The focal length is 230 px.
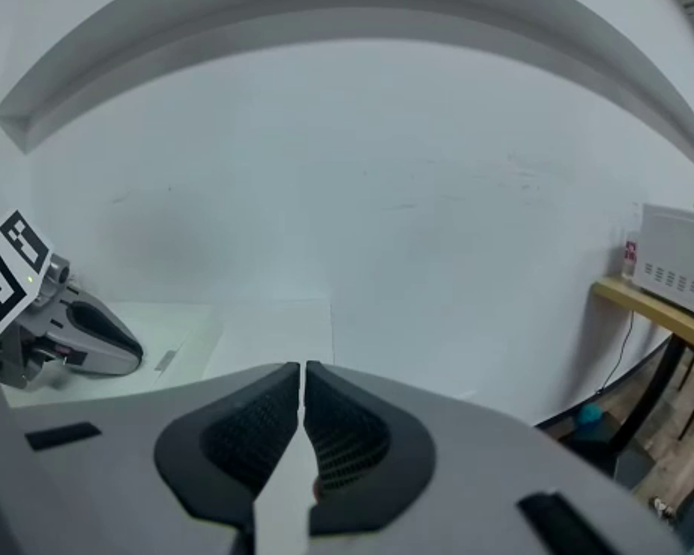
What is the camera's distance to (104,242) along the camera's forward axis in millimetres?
420

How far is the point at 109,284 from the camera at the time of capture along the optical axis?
0.459 m

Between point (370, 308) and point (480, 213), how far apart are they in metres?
0.339

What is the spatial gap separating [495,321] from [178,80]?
3.339 ft

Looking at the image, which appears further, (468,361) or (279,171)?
(468,361)

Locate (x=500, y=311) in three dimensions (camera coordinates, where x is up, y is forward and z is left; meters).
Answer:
(-0.099, 0.588, -0.421)

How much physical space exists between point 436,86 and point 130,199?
2.573 ft

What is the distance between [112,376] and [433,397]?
11.75 inches

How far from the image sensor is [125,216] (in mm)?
409

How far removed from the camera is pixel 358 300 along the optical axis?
53.2 cm

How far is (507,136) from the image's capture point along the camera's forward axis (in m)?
0.440

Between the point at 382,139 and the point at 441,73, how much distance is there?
0.727ft

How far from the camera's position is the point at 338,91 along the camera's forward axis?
38.0 centimetres

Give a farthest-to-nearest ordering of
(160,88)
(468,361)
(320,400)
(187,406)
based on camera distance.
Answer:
(468,361)
(160,88)
(320,400)
(187,406)

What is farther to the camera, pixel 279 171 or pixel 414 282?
pixel 414 282

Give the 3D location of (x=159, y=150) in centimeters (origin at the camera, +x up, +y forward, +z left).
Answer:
(29.3, 37.1, 43.2)

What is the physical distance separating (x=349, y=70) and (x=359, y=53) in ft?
0.163

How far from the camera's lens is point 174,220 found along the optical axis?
1.410 feet

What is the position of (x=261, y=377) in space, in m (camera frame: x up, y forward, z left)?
(-0.044, 0.091, 0.035)

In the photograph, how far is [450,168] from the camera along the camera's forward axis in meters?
0.454

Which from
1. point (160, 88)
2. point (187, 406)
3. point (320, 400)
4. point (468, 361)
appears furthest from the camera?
point (468, 361)

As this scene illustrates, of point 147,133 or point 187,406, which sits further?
point 147,133

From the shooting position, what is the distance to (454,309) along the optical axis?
56.7 cm
